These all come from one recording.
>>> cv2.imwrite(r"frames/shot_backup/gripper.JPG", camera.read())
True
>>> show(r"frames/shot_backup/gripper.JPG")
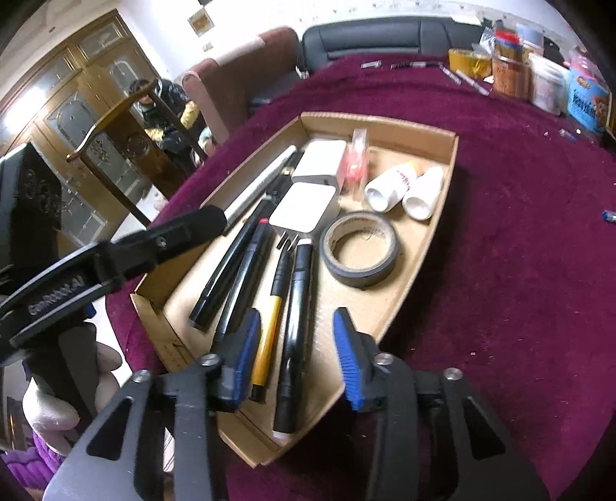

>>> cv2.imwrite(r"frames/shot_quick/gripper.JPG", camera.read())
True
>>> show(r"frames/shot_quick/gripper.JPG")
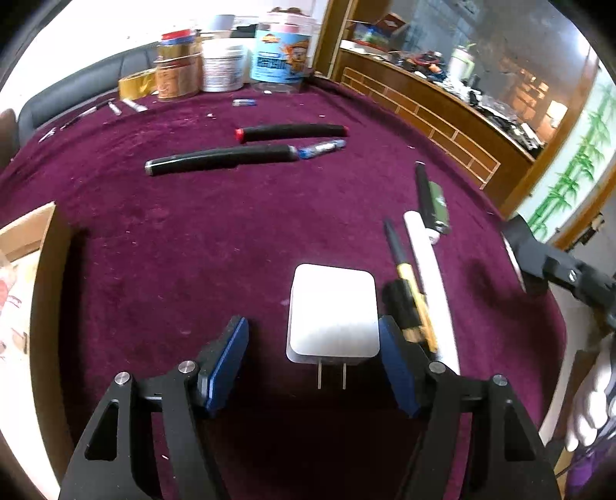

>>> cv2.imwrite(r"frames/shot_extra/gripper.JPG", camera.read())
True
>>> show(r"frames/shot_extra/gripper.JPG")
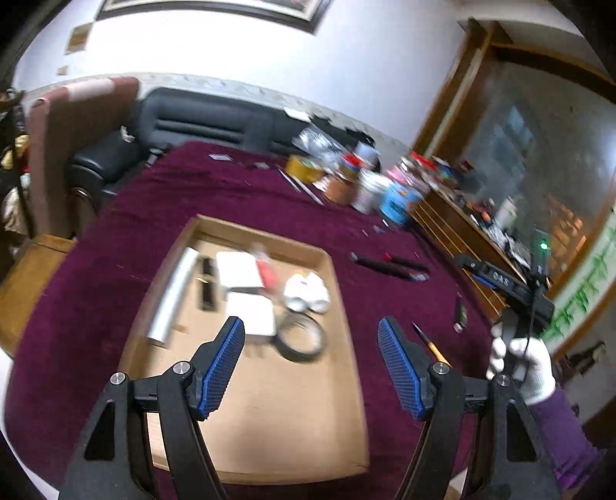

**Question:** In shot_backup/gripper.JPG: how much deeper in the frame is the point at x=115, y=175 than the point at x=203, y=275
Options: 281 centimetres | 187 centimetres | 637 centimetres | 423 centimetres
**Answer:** 187 centimetres

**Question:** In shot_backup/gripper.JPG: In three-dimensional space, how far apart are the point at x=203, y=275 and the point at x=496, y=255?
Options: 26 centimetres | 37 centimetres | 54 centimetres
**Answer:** 26 centimetres

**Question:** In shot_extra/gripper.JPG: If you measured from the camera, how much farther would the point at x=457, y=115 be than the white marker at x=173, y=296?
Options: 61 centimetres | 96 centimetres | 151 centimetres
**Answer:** 96 centimetres

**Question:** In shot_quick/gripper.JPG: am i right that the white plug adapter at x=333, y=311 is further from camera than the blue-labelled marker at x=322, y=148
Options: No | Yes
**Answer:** No

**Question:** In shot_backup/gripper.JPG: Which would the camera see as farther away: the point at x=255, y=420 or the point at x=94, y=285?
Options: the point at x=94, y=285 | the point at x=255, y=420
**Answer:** the point at x=255, y=420

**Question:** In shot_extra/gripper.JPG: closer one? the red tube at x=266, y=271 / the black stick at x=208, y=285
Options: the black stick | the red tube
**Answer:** the black stick

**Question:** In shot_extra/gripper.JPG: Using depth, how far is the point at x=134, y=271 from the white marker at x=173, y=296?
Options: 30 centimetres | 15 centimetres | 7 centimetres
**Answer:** 7 centimetres

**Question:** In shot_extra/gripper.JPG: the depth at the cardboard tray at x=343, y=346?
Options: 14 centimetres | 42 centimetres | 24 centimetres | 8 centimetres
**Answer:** 24 centimetres

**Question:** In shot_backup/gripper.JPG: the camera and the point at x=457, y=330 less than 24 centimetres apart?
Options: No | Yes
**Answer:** Yes

